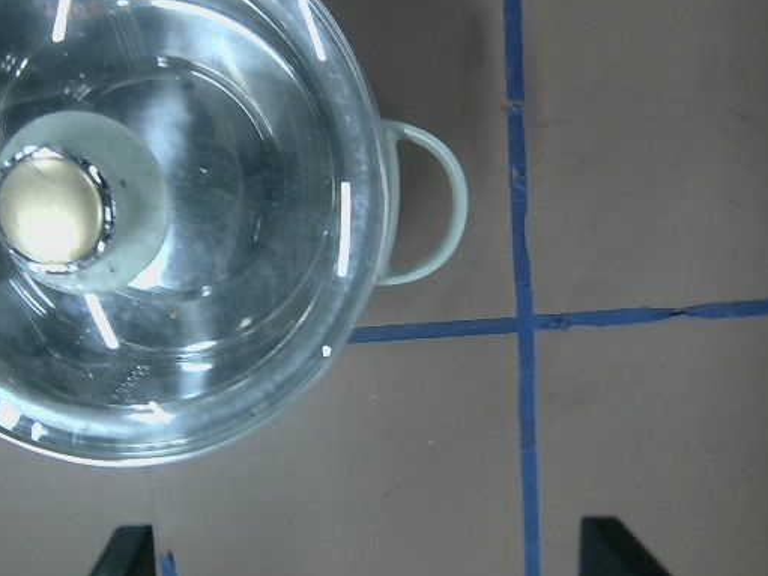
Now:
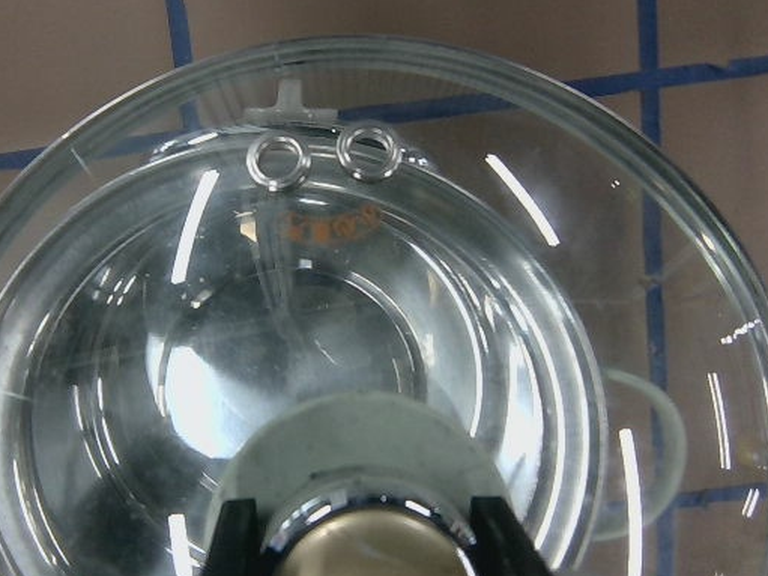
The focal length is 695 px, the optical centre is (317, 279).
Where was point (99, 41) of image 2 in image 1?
out of view
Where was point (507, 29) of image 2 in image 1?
out of view
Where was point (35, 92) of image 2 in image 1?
out of view
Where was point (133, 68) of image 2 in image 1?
out of view
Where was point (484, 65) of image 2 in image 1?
out of view
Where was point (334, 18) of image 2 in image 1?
out of view
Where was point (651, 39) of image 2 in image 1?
out of view
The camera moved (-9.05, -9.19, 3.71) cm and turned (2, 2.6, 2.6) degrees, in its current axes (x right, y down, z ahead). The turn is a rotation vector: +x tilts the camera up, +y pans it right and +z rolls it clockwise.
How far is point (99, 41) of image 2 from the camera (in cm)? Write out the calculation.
Match in image 1: out of view, so can't triangulate
Depth ≈ 35.9 cm
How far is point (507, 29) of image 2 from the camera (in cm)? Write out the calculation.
Match in image 1: out of view, so can't triangulate
Depth ≈ 35.6 cm
